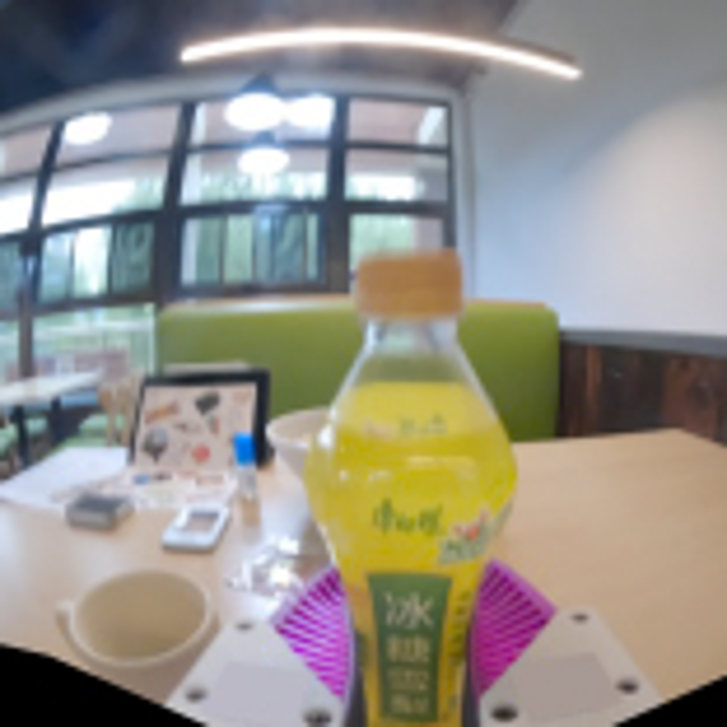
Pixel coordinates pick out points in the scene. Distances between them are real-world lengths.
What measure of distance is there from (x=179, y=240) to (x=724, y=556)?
3.226 meters

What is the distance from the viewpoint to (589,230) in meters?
1.401

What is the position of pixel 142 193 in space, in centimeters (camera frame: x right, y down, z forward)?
(-175.5, -135.2, 260.8)

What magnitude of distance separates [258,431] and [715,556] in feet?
2.145

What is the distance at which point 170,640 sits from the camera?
181mm

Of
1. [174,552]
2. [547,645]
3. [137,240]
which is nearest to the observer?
[547,645]

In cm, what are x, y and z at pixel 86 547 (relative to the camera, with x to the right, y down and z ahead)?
(-31.7, 18.8, 33.3)

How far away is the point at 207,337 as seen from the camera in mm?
1206

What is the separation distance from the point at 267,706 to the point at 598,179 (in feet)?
5.776

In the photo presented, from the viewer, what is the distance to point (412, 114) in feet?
9.867

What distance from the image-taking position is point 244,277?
2.881m

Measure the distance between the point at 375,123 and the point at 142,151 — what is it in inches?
76.06

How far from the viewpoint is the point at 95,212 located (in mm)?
2520

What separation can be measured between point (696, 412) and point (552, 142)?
155.0 centimetres

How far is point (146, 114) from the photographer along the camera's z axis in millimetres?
2506

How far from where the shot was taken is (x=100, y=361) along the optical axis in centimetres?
262.6

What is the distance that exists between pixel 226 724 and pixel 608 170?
5.690ft

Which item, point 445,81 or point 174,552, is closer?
point 174,552

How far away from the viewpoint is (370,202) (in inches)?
119.51

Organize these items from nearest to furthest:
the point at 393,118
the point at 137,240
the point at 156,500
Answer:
the point at 156,500 → the point at 137,240 → the point at 393,118

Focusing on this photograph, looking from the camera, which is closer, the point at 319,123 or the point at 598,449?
the point at 598,449

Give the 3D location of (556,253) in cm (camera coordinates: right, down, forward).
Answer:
(86.0, -52.0, 166.2)

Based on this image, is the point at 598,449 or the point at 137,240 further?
the point at 137,240
